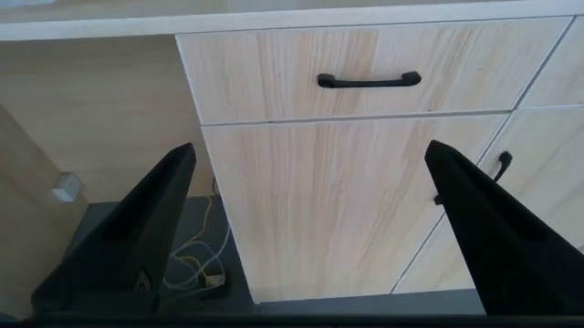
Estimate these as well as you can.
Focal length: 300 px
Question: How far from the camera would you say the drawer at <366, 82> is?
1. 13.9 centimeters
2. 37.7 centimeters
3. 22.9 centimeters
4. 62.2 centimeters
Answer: 2

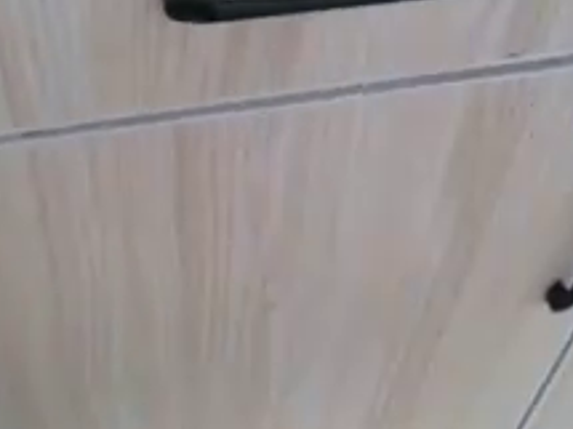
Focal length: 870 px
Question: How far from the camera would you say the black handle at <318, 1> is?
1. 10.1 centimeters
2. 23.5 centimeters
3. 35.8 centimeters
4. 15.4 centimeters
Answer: 3

